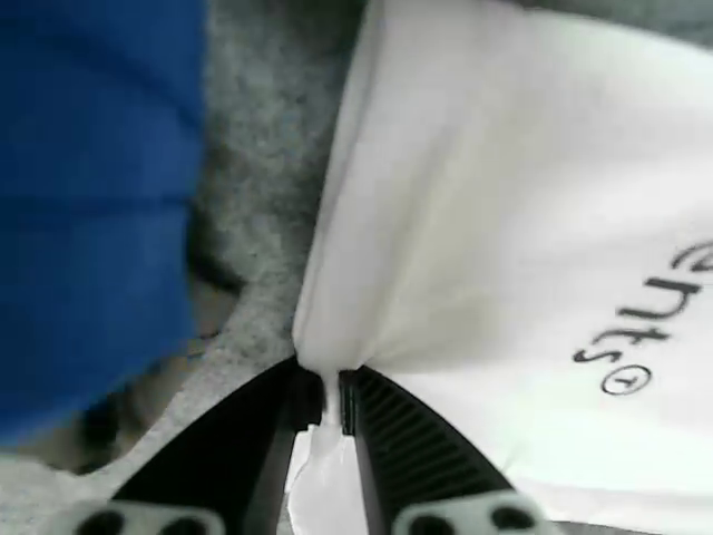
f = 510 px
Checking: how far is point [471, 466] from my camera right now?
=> 0.085 metres
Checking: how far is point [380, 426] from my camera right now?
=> 0.096 metres
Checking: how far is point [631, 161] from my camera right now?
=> 0.082 metres
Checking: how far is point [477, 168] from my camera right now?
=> 0.084 metres
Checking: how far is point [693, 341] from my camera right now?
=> 0.110 metres
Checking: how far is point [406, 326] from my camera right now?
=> 0.110 metres
